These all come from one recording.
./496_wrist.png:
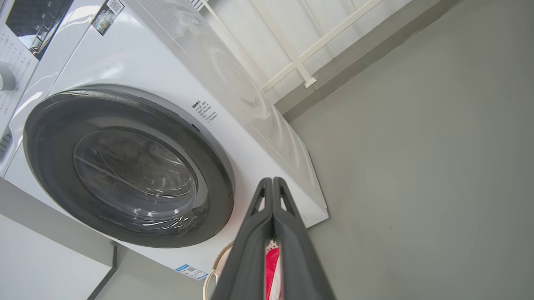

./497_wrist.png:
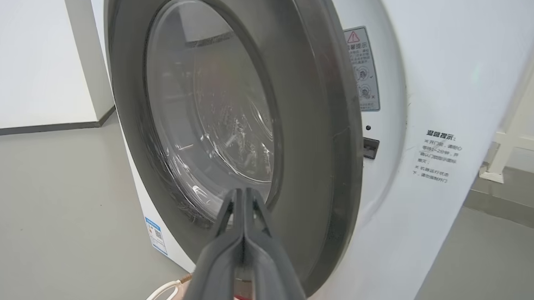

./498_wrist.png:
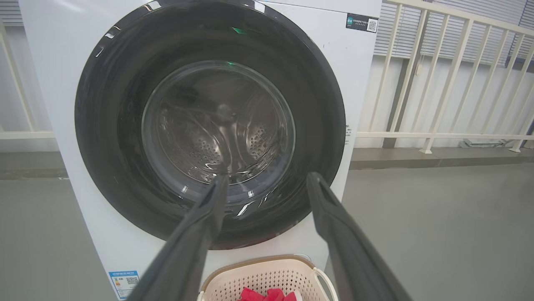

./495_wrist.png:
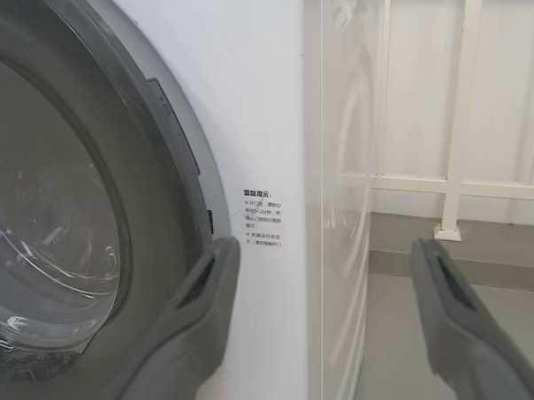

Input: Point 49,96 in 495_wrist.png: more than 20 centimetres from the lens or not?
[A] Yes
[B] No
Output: [A] Yes
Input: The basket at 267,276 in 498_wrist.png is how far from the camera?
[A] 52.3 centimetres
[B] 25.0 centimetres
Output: [A] 52.3 centimetres
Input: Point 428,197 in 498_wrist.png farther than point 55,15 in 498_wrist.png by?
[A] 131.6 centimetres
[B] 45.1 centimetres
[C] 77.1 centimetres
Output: [C] 77.1 centimetres
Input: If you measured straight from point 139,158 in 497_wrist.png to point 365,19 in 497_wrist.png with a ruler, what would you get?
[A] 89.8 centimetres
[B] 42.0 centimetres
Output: [B] 42.0 centimetres
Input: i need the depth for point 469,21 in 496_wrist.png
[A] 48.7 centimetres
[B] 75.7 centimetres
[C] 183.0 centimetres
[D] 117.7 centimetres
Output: [B] 75.7 centimetres
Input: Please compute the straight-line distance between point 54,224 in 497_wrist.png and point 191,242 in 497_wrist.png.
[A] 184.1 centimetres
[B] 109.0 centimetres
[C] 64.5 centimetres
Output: [C] 64.5 centimetres
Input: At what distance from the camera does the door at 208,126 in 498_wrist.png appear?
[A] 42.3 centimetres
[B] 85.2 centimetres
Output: [A] 42.3 centimetres
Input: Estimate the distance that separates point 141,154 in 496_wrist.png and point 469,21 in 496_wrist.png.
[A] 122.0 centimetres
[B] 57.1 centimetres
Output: [A] 122.0 centimetres
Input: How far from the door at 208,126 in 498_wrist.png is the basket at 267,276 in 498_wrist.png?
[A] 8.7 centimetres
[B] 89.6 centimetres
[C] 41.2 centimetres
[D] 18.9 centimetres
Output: [C] 41.2 centimetres
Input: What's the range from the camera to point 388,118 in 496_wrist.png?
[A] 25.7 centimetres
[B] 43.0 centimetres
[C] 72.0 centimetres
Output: [C] 72.0 centimetres
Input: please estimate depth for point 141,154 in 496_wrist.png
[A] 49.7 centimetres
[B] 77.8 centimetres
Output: [A] 49.7 centimetres
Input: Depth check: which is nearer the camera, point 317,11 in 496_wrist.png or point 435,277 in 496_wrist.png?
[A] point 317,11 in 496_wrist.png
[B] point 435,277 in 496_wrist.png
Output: [B] point 435,277 in 496_wrist.png
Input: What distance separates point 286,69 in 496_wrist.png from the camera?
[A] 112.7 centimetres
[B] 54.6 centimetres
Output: [A] 112.7 centimetres
